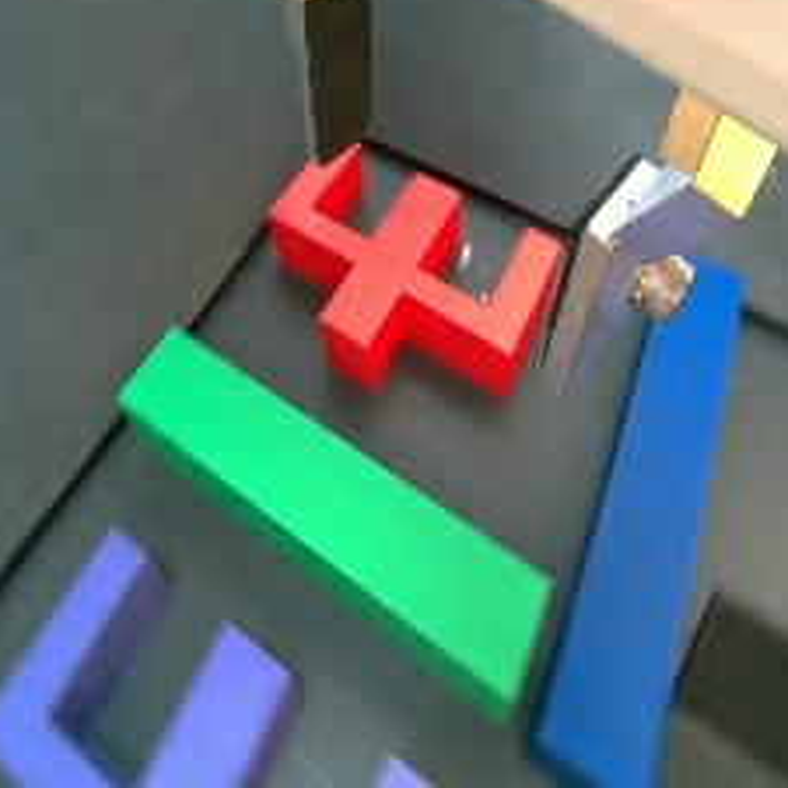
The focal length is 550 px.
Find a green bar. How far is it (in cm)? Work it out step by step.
Location: (467, 607)
Opposite edges: (149, 357), (529, 656)
Span in pixels = √((529 - 149)² + (656 - 357)²) = 484 px
True span ≈ 19.8 cm
Depth = focal length × true span / span in pixels = 550 × 19.8 / 484 = 22.5 cm
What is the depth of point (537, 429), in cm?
28.1
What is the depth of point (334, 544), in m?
0.218
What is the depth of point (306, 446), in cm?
23.9
